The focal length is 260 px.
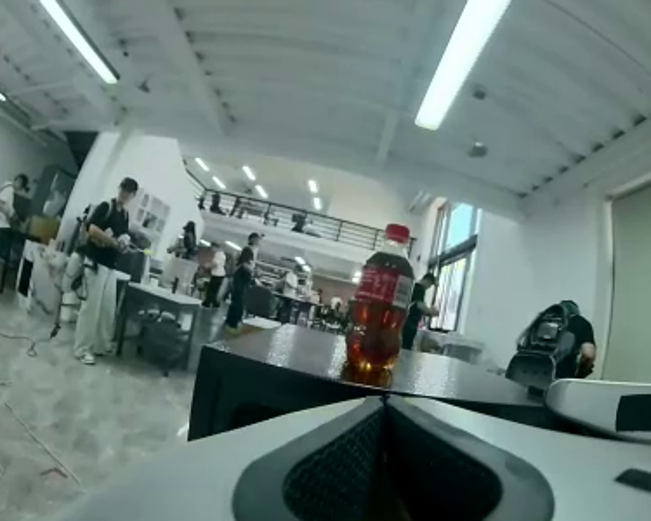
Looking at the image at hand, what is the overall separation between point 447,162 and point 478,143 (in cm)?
98.2

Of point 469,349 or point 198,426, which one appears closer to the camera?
point 198,426

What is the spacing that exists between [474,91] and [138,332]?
12.648 ft

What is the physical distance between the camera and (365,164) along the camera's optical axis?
9.053 ft

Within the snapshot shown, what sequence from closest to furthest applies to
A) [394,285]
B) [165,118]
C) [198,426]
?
1. [198,426]
2. [394,285]
3. [165,118]

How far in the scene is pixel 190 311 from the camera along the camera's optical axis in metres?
2.67

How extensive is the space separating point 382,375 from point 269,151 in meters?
3.03

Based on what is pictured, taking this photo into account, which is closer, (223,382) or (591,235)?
(223,382)

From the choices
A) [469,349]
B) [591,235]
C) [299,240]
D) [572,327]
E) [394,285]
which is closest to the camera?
[394,285]

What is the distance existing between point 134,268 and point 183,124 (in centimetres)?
179.1

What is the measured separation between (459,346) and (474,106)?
2313mm

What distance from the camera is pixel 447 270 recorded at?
3.83 meters

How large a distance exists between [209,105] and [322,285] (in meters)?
2.79

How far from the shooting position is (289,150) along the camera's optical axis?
2843 mm

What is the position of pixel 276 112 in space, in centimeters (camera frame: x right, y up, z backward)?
(-54.6, 154.8, -257.9)

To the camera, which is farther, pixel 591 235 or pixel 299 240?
pixel 299 240

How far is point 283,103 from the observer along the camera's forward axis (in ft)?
7.92

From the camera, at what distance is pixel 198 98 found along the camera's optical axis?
7.749 ft

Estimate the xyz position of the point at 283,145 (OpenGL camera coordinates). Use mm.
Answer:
(-491, 1291, -2849)

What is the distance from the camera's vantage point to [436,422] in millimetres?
76

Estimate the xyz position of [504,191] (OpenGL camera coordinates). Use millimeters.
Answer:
(2110, 849, -2635)

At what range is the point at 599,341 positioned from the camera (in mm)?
1339

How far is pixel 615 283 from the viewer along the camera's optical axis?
1377 millimetres
